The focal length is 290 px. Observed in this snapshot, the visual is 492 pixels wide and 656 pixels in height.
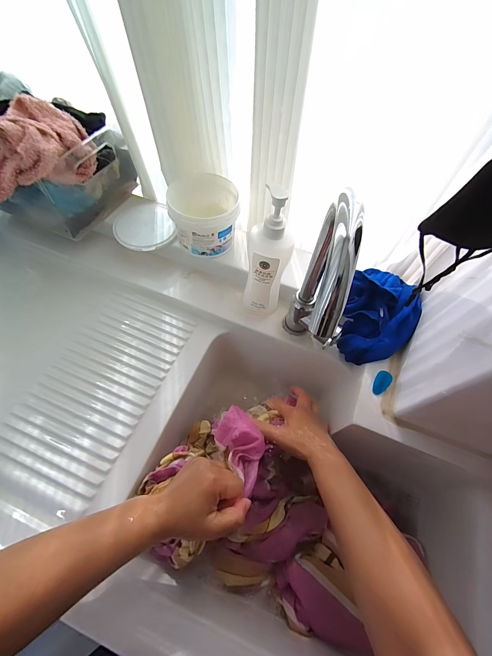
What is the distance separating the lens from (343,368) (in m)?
0.496

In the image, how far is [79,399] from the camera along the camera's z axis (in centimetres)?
43.6

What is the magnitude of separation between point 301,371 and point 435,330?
0.768 feet

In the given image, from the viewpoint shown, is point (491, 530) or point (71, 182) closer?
point (491, 530)

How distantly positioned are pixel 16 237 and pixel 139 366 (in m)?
0.384

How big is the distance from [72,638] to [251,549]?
0.238 meters

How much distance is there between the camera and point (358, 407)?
1.388ft

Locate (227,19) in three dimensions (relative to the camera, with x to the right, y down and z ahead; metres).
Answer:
(-0.021, -0.346, 0.325)

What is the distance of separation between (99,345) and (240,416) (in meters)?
0.272

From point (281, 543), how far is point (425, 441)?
24.8cm

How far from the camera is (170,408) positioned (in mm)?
455

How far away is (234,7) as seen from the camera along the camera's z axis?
1.031 feet

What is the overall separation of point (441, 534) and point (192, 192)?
0.689 metres

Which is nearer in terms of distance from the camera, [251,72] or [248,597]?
[251,72]

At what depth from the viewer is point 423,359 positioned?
0.390 metres

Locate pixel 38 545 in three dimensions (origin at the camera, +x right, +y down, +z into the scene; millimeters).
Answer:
(-191, 200, 266)

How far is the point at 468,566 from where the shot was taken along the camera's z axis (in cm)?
37.5

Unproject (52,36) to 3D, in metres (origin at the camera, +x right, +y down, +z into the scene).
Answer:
(-0.419, -0.632, 0.628)

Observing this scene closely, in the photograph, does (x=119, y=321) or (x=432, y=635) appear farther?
(x=119, y=321)

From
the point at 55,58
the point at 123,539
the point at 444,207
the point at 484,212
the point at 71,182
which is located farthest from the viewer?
the point at 55,58

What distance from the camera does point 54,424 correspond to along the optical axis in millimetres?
418

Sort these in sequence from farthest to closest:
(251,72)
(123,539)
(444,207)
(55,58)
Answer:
1. (55,58)
2. (251,72)
3. (123,539)
4. (444,207)

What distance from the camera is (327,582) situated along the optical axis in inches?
15.23
